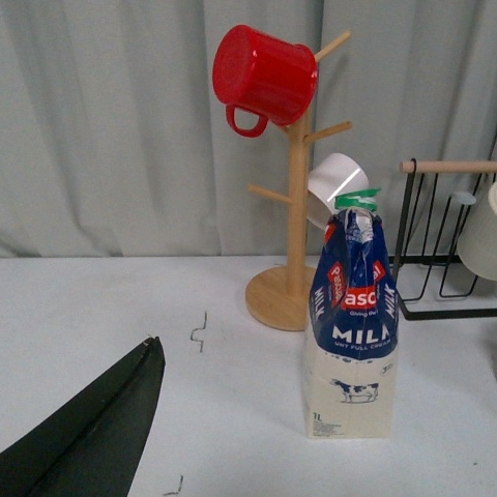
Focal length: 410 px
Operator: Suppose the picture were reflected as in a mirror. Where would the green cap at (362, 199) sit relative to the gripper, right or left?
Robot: left
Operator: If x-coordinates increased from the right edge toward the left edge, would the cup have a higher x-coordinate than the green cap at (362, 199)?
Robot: yes
